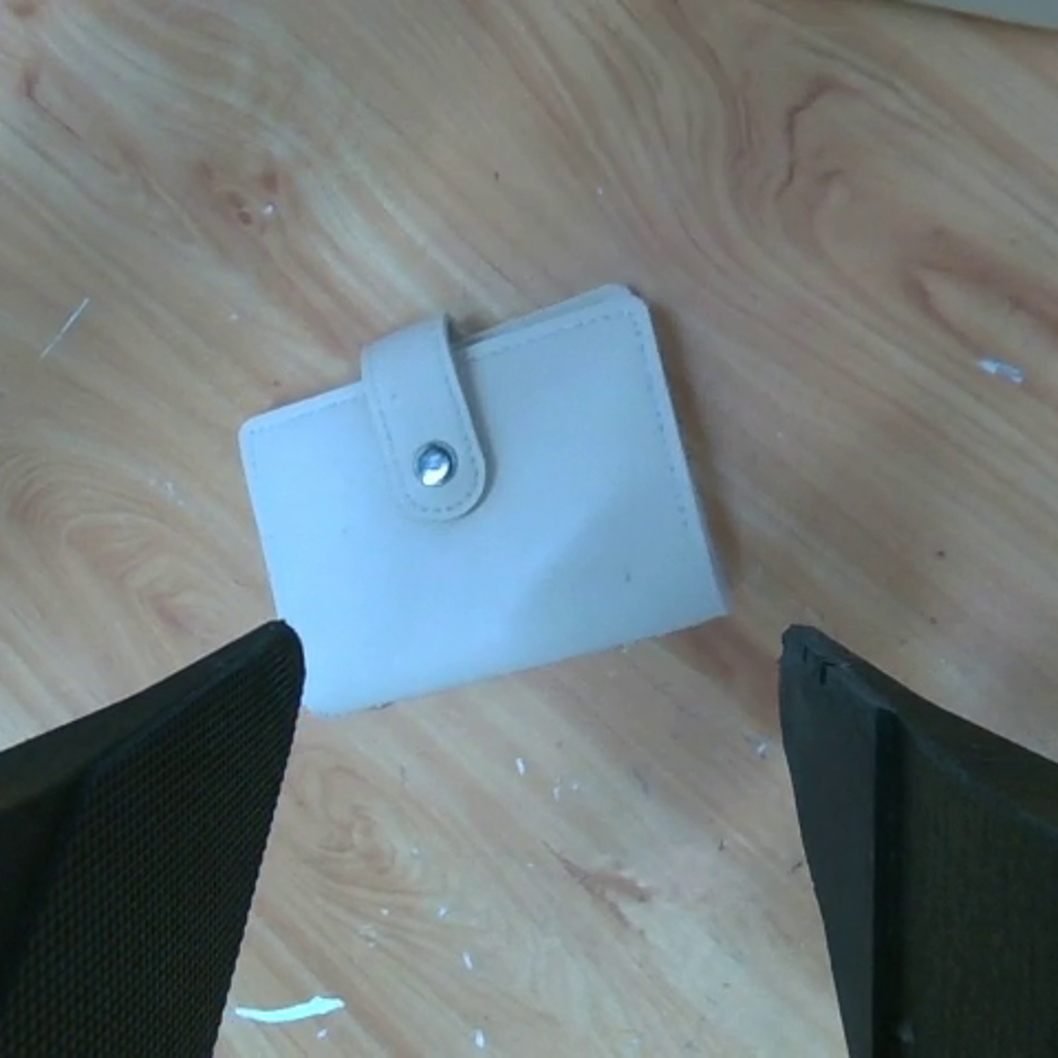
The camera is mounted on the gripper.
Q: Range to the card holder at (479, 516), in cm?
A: 21.2 cm.
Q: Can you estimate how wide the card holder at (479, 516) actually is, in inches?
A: 4.0 in.
